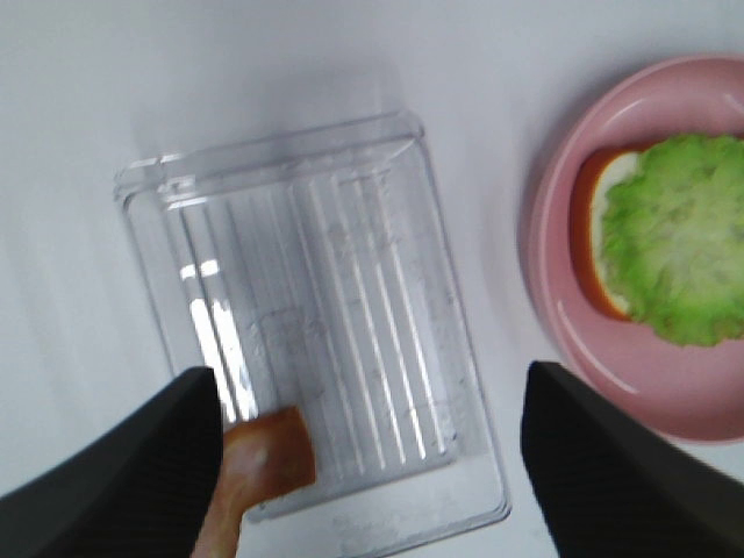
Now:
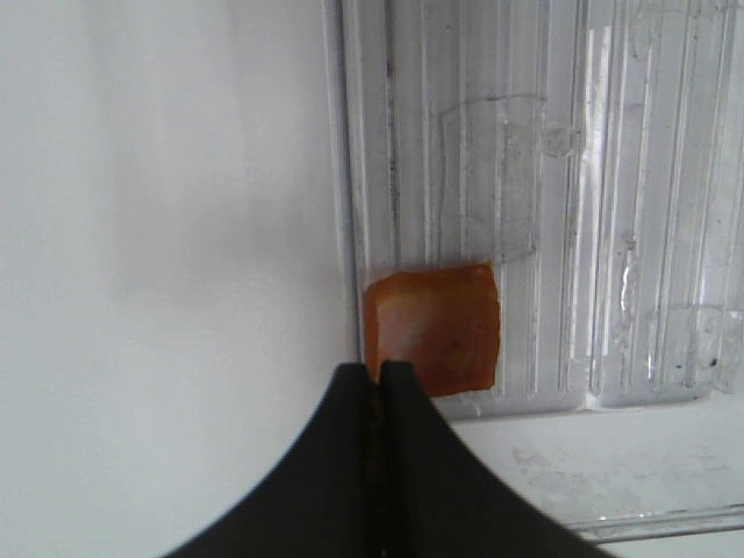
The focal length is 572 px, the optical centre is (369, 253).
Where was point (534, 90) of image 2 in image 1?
[294, 304]
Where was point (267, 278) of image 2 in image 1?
hidden
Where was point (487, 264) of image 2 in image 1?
[294, 406]
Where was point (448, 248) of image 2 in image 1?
[268, 402]
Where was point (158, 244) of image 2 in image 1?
[89, 440]
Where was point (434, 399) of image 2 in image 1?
[279, 498]
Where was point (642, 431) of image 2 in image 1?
[423, 490]
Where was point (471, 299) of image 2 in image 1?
[288, 431]
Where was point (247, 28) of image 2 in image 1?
[124, 308]
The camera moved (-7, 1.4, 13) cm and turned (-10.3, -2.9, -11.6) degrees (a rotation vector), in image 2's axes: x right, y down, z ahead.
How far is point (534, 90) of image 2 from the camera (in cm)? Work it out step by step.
Match in image 1: (294, 304)
Lens distortion: small
Corrected for the turn = (294, 304) rotated by (10.3, 2.9, 11.6) degrees = (325, 188)
Parallax in x = 325 − 534 = -209 px
Pixels from centre = 325 − 369 = -44 px
Depth = (focal length × move right − pixels from centre × move ahead) / parallax = (572 × (-7) − (-44) × 13) / (-209) = (-4004 − (-572)) / (-209) = -3432 / (-209) = 16.4 cm
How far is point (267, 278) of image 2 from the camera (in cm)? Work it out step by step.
Match in image 1: hidden, so can't triangulate
Depth ≈ 17.6 cm
